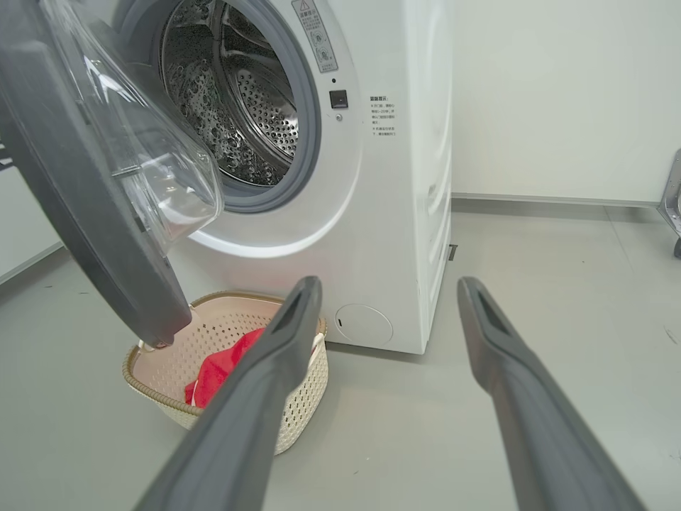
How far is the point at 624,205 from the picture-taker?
31.00 inches

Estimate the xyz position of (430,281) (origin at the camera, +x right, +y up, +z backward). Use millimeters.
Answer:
(150, -43, -563)

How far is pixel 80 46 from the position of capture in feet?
0.719

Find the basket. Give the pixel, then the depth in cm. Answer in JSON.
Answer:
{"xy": [216, 329], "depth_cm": 59.5}

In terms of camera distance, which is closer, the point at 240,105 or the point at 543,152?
the point at 240,105

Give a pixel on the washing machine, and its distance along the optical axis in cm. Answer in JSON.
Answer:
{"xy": [389, 213], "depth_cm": 42.3}

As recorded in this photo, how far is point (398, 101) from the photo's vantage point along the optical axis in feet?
1.186

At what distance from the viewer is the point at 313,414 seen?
49.6 cm

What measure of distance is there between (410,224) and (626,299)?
1.623 ft

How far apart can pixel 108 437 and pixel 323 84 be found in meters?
0.570

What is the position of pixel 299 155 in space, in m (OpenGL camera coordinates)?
(-0.048, 0.119, -0.438)

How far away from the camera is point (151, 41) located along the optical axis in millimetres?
415

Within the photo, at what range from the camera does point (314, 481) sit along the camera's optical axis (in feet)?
1.339

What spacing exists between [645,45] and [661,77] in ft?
0.234

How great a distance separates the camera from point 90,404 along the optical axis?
58.5 centimetres

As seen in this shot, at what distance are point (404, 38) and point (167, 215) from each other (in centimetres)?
26.3

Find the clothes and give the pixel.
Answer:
(219,369)

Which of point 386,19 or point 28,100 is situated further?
point 386,19

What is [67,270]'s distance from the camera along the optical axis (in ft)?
3.554

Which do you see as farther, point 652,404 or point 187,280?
point 187,280
